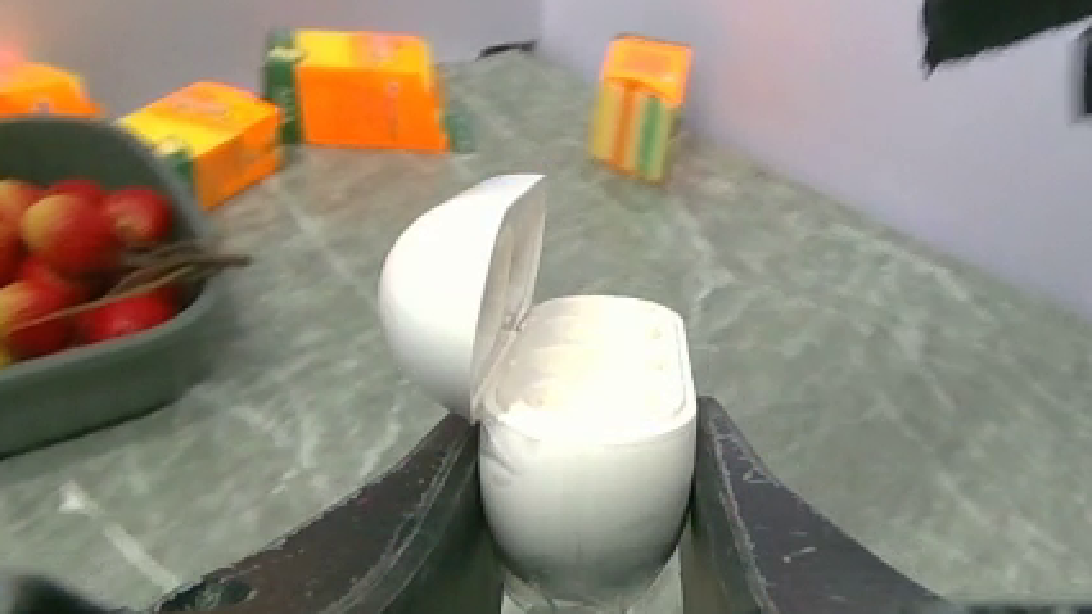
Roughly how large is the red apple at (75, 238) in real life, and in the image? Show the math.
Physical size ~ 4.7 cm
Opposite edges: (39, 202), (108, 271)
Size in pixels = sqrt((108 - 39)**2 + (271 - 202)**2) = 98 px
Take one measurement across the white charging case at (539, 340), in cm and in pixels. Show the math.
Physical size ~ 4.8 cm
Opposite edges: (462, 193), (660, 570)
Size in pixels = sqrt((660 - 462)**2 + (570 - 193)**2) = 426 px
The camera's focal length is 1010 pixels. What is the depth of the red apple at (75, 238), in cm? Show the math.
Distance from the camera = focal length * physical size / size in pixels = 1010 * 4.7 / 98 = 48.4 cm
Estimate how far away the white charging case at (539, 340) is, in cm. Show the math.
Distance from the camera = focal length * physical size / size in pixels = 1010 * 4.8 / 426 = 11.4 cm
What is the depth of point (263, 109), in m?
0.720
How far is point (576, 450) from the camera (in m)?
0.102
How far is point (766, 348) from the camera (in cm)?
66.1
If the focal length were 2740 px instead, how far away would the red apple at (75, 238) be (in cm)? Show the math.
Distance from the camera = focal length * physical size / size in pixels = 2740 * 4.7 / 98 = 131.4 cm
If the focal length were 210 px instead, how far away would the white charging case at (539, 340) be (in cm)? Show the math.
Distance from the camera = focal length * physical size / size in pixels = 210 * 4.8 / 426 = 2.4 cm
